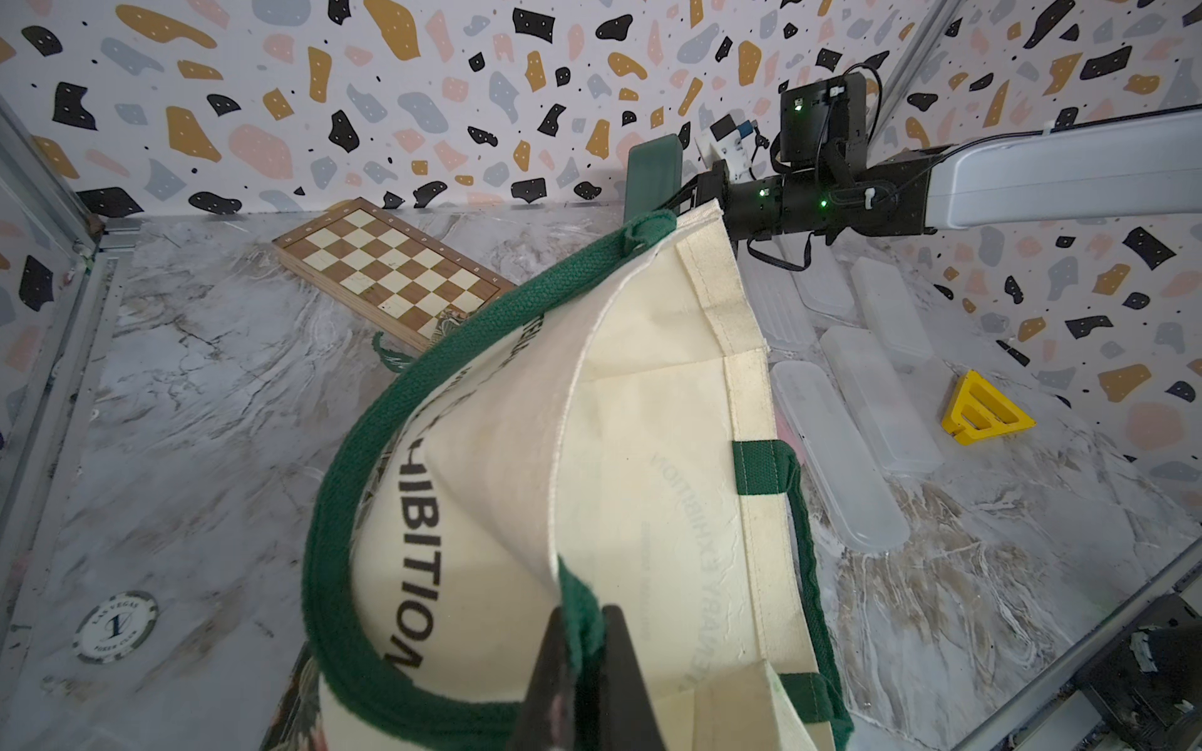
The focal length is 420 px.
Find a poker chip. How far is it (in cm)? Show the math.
Pixel: (116, 625)
Endpoints: (100, 603), (131, 652)
Apparent size = sqrt((131 - 100)**2 + (652 - 603)**2) = 58 px
Physical size ~ 3.9 cm
Depth = focal length * physical size / apparent size = 420 * 3.9 / 58 = 28.2 cm
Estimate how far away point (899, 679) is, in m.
0.356
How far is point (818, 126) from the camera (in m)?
0.389
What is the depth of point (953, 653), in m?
0.378
